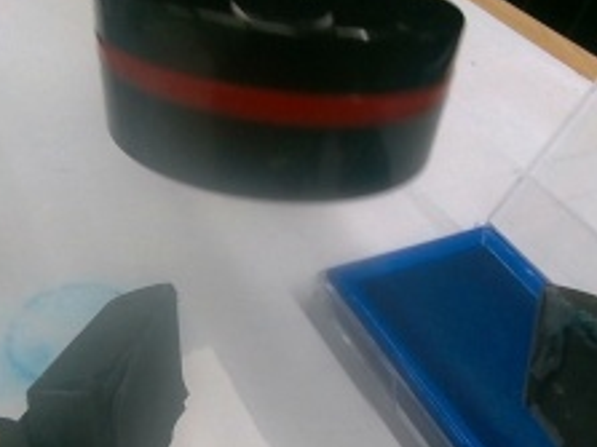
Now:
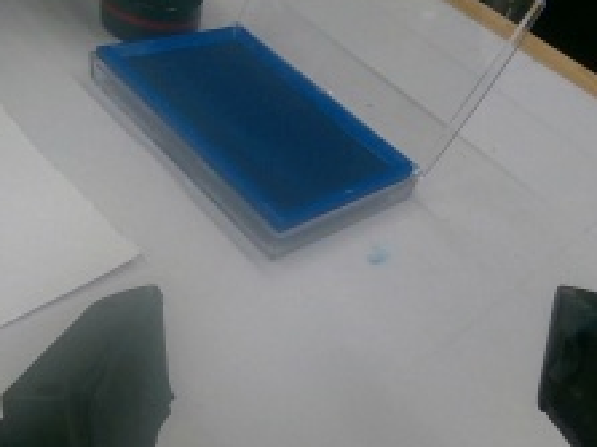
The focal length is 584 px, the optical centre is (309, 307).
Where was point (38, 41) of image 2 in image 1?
[254, 239]
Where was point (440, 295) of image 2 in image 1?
out of view
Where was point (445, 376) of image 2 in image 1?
out of view
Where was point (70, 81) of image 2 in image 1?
[289, 302]
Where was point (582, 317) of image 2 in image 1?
on the gripper
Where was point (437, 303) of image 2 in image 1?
out of view
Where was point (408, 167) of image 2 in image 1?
out of view
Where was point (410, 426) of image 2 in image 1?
out of view
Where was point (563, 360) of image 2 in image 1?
on the gripper
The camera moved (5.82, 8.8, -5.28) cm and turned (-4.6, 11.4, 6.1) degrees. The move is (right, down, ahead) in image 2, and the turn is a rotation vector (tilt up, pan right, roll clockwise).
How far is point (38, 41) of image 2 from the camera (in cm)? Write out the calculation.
Same point in image 1: (254, 239)
Lens distortion: small
Without the rotation = (254, 239) rotated by (4.6, -11.4, -6.1) degrees = (122, 200)
Disparity in y = 200 - 41 = 159 px
Pixels from centre = 200 - 307 = -107 px
Depth = (focal length * move down - pixels from centre * move ahead) / disparity = (584 * 8.8 - (-107) * (-5.28)) / 159 = (5139.2 - 564.96) / 159 = 4574.24 / 159 = 28.8 cm
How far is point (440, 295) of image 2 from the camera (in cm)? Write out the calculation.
Same point in image 1: out of view, so can't triangulate
Estimated depth ~ 23.7 cm
